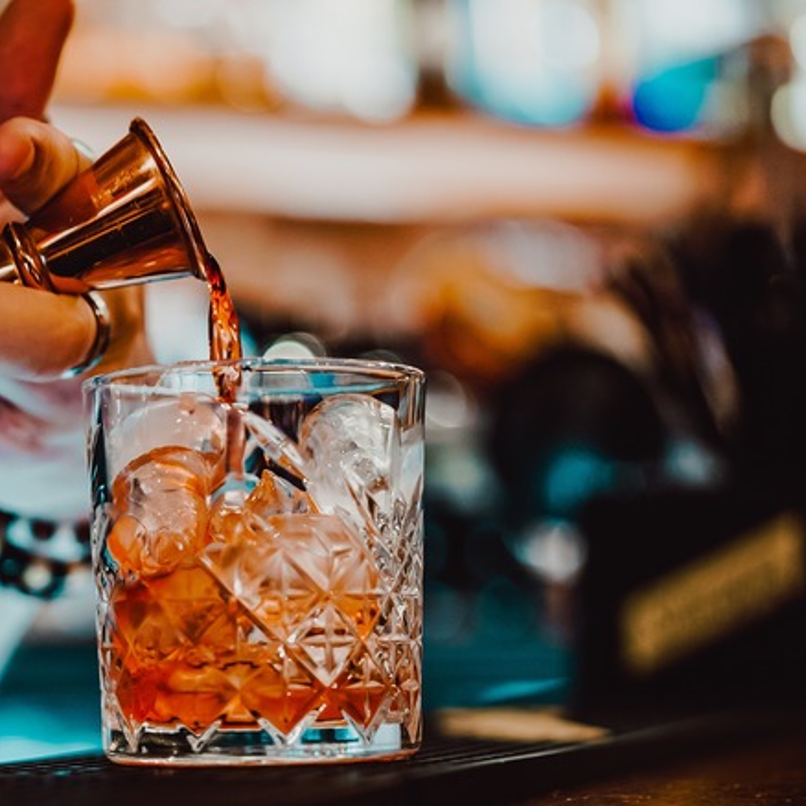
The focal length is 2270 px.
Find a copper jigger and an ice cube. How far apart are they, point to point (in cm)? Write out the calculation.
Copper jigger: pixel (35, 251), depth: about 57.8 cm
Ice cube: pixel (350, 457), depth: about 53.9 cm
Difference in the image plane: about 9.2 cm
Depth difference = 57.8 - 53.9 = 3.9 cm
Distance = sqrt(difference in the image plane^2 + depth difference^2) = sqrt(9.2^2 + 3.9^2) = 10.0 cm
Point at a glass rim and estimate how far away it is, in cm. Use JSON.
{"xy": [256, 363], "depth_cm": 53.7}
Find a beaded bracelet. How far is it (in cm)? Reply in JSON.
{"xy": [13, 543], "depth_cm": 77.7}
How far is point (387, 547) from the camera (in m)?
0.546
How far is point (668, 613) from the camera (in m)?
0.872
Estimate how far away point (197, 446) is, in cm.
54.5
